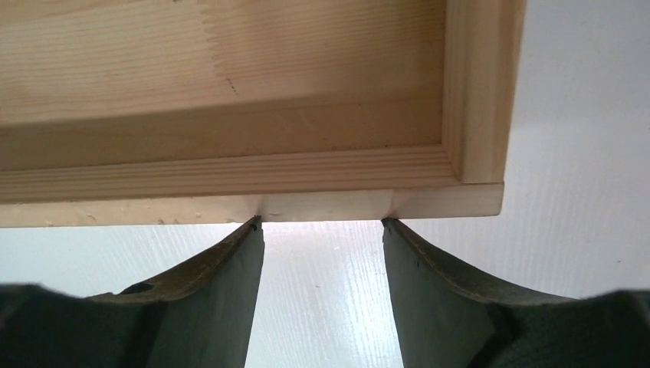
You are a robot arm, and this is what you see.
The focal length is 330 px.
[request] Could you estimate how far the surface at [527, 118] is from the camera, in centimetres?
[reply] 16.2cm
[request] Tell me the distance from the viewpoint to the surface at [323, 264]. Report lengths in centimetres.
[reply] 22.3cm
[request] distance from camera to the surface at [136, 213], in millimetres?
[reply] 159mm
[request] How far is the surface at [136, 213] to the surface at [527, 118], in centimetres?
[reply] 19.8cm
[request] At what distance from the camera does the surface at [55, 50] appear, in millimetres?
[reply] 179mm
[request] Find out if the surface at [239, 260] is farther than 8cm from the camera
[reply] yes
